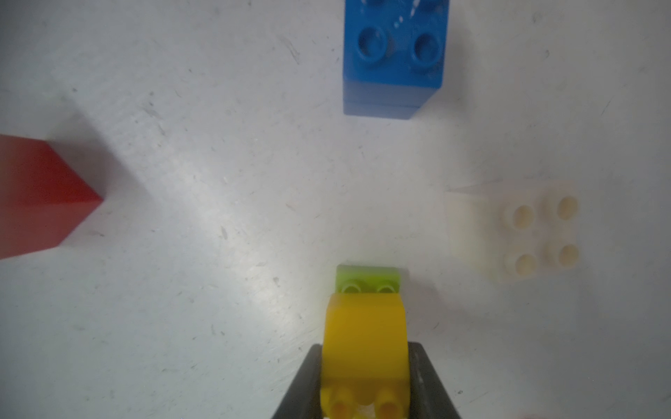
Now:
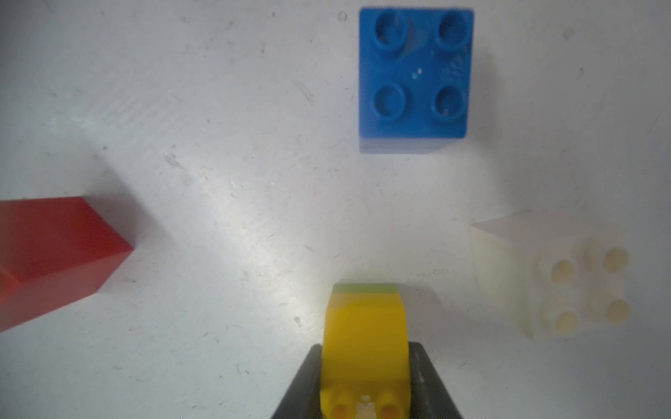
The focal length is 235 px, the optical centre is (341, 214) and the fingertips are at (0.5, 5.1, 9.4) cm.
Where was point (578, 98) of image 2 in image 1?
[543, 78]
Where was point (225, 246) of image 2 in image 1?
[203, 201]
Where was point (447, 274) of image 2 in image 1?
[423, 238]
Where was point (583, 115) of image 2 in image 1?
[547, 94]
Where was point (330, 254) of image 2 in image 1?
[311, 214]
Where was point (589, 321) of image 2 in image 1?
[544, 265]
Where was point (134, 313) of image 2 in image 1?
[101, 269]
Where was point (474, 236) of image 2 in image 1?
[449, 201]
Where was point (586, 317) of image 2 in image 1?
[542, 262]
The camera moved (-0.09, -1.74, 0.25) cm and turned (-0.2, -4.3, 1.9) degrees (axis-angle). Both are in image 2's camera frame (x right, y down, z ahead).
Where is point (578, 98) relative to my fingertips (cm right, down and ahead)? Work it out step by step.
In image 1: (543, 78)
Lens distortion: small
Without the rotation = (543, 78) rotated by (0.2, 4.3, -1.9) degrees = (571, 60)
Parallax in y = 60 - 98 = -38 px
Pixels from centre = 60 - 214 = -154 px
Depth = (focal length · move down - pixels from centre · move ahead) / parallax = (235 · (-1.74) - (-154) · 0.25) / (-38) = (-408.9 - (-38.5)) / (-38) = -370.4 / (-38) = 9.7 cm
Right of the camera ≈ 9.8 cm
Down from the camera ≈ -4.5 cm
From the fingertips = (right, down, depth) - fingertips = (9.8, -4.5, 9.7) - (0.5, 5.1, 9.4) = (9.3, -9.6, 0.3) cm
Is that point where the fingertips would close? no
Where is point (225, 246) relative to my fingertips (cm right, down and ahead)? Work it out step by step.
In image 1: (203, 201)
Lens distortion: small
Without the rotation = (203, 201) rotated by (0.2, 4.3, -1.9) degrees = (225, 205)
Parallax in y = 205 - 246 = -41 px
Pixels from centre = 205 - 214 = -9 px
Depth = (focal length · move down - pixels from centre · move ahead) / parallax = (235 · (-1.74) - (-9) · 0.25) / (-41) = (-408.9 - (-2.25)) / (-41) = -406.65 / (-41) = 9.9 cm
Right of the camera = (x - centre x) · depth / focal length = (225 - 341) · 9.9 / 235 = -4.9 cm
Down from the camera = (y - centre y) · depth / focal length = (246 - 214) · 9.9 / 235 = 1.3 cm
From the fingertips = (right, down, depth) - fingertips = (-4.9, 1.3, 9.9) - (0.5, 5.1, 9.4) = (-5.4, -3.8, 0.5) cm
Is that point where the fingertips would close? no
